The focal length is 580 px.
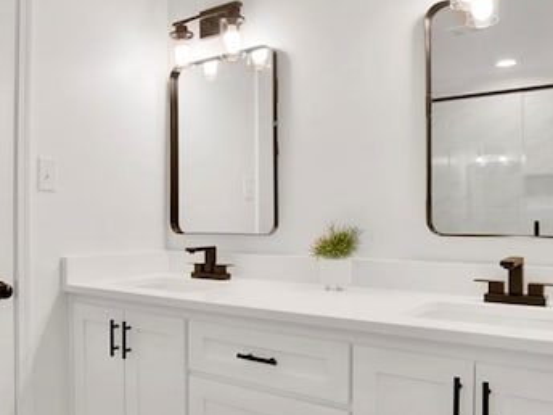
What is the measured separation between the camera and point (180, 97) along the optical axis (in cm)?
262

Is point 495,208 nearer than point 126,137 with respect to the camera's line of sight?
Yes

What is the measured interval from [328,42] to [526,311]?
46.5 inches

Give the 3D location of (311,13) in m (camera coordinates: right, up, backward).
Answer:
(0.13, 0.75, -2.31)

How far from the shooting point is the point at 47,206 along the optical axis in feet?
6.88

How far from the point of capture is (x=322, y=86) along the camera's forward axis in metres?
2.27

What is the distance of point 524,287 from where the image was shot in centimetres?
183

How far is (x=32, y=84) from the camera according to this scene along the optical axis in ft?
6.70

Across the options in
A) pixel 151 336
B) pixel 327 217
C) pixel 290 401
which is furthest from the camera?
pixel 327 217

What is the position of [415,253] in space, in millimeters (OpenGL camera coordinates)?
(472, -159, -2065)

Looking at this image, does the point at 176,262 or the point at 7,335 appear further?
the point at 176,262

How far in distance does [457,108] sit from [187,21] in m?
1.21

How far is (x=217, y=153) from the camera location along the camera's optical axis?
2504 millimetres

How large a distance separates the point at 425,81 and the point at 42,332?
1.62m

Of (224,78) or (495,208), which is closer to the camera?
(495,208)

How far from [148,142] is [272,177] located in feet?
1.97

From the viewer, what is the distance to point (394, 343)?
1.45m

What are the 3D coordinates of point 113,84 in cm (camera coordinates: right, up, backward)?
(-68, 51, -238)

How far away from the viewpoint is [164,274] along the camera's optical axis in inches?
98.5

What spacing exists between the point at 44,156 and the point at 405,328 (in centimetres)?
142

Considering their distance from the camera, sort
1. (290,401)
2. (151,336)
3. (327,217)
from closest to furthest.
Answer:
(290,401) → (151,336) → (327,217)

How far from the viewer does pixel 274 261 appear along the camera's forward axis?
2333 mm

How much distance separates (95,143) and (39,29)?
47 centimetres
